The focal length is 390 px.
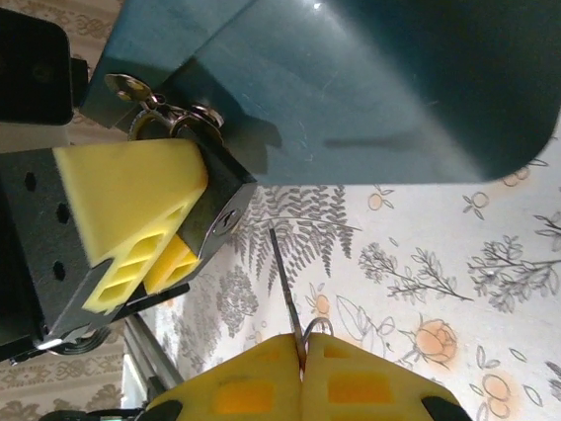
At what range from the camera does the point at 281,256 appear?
24.9 cm

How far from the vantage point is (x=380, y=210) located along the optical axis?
176 mm

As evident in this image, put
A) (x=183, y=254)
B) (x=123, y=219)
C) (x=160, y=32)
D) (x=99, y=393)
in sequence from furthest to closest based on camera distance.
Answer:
(x=99, y=393)
(x=183, y=254)
(x=123, y=219)
(x=160, y=32)

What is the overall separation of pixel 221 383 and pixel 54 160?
0.079 metres

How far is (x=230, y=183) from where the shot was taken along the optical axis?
11.1 cm

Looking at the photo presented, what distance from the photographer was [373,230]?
0.589 ft

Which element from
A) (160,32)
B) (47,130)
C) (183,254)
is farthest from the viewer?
(47,130)

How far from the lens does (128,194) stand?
0.351 ft

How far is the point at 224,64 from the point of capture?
85 millimetres

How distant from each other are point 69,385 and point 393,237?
0.691 m

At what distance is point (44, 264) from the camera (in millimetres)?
118

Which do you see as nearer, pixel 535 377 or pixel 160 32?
pixel 160 32

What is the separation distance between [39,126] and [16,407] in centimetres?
65.4

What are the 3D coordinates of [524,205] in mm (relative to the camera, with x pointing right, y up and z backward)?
(79, 2, -121)

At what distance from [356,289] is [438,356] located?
0.051 meters

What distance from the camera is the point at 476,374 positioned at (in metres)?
0.133

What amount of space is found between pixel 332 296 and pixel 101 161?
0.137m

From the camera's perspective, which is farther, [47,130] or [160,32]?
[47,130]

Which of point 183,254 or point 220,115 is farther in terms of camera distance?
point 183,254

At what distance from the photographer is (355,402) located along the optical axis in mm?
73

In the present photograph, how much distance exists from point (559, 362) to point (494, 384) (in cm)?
2.4

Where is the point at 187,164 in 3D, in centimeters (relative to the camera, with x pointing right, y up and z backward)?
(-2.6, 1.3, -11.1)

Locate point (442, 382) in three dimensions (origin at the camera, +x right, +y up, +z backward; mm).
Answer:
(62, -66, -145)
